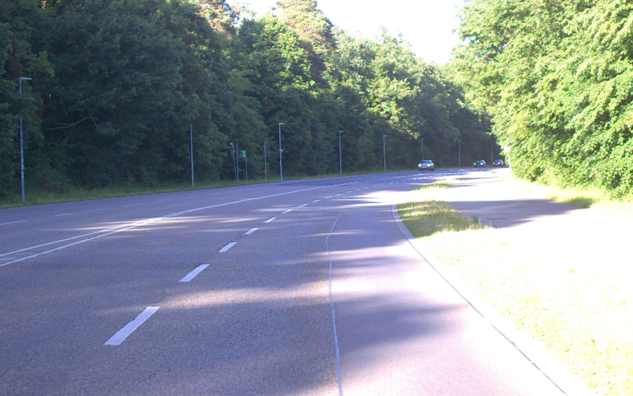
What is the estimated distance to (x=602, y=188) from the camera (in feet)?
163

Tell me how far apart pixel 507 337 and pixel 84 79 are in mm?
61758

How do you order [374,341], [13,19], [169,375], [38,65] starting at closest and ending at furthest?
1. [169,375]
2. [374,341]
3. [13,19]
4. [38,65]

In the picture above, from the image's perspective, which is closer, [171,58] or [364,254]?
[364,254]

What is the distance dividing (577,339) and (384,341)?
1.67m

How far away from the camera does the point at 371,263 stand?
20.3 meters

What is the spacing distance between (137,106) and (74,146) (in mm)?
4043

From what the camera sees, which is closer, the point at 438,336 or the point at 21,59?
the point at 438,336

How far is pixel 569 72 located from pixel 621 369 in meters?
41.3

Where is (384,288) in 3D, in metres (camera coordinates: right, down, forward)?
(0.80, 1.07, 16.28)

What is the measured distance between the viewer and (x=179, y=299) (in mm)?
14919

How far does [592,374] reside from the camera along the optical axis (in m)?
9.86

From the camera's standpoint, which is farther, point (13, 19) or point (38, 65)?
point (38, 65)

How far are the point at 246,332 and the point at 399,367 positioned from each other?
7.51 ft

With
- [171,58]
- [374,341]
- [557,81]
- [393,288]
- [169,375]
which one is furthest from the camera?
[171,58]

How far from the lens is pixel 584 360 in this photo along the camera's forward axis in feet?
34.6

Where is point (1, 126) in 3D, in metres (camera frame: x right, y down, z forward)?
(-12.59, -2.83, 54.98)

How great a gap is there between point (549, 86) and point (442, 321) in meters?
40.8

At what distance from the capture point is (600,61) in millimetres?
40932

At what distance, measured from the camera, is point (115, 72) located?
7219 cm

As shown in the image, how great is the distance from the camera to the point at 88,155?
2964 inches

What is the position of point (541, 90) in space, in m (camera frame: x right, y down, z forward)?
(8.62, -4.07, 52.48)

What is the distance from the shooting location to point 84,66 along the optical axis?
6939 cm
